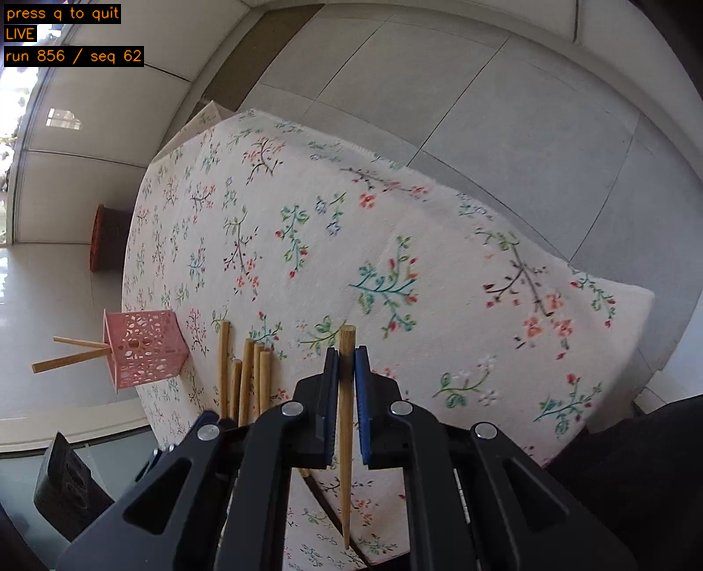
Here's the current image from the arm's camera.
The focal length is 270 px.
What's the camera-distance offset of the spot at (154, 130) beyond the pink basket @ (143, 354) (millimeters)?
Something like 497 mm.

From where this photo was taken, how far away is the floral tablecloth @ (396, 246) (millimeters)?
The depth is 151 mm.

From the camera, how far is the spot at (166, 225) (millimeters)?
It's about 319 mm away.

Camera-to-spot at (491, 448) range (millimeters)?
Its depth is about 60 mm.

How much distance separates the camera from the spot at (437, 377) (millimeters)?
Roughly 141 mm from the viewpoint.

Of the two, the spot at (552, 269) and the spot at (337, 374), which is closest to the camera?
The closer one is the spot at (337, 374).

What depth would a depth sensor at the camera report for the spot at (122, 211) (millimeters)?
Roughly 737 mm from the viewpoint.

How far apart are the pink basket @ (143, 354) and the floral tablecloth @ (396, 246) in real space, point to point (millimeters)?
It comes to 284 mm.

